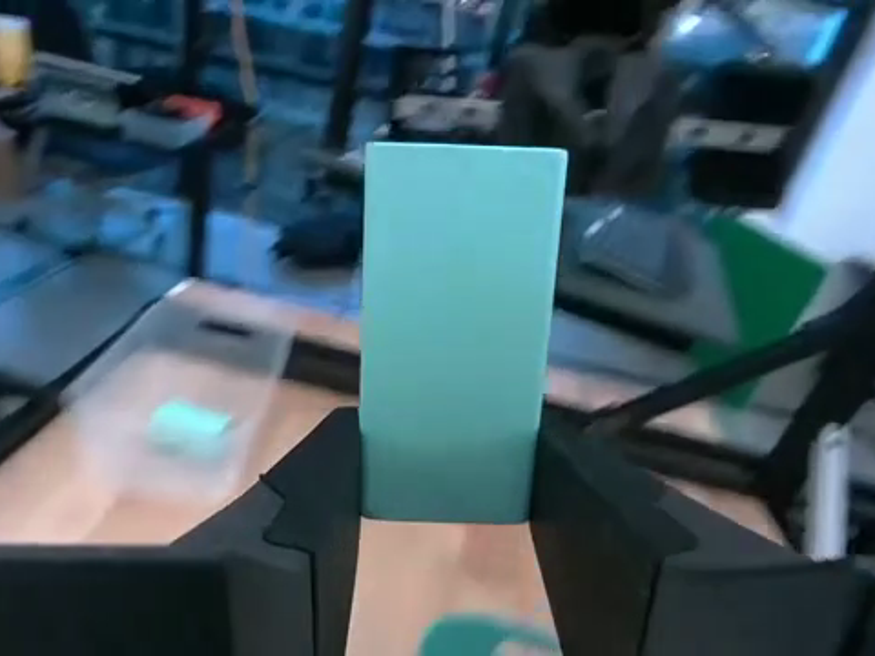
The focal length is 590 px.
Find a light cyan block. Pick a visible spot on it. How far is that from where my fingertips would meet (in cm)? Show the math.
Where the fingertips would meet: at (448, 436), depth ≈ 11.0 cm
Light cyan block: at (462, 310), depth ≈ 9.5 cm
Ahead = object depth − fingertip depth = 9.5 − 11.0 = -1.5 cm
Right of the fingertips ≈ 0.1 cm
Down from the fingertips ≈ -2.3 cm
Straight-line distance = √(ahead² + right² + down²) = √((-1.5)² + 0.1² + (-2.3)²) = 2.7 cm
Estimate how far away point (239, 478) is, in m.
0.52
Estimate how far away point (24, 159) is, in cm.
276.3
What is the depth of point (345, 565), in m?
0.08
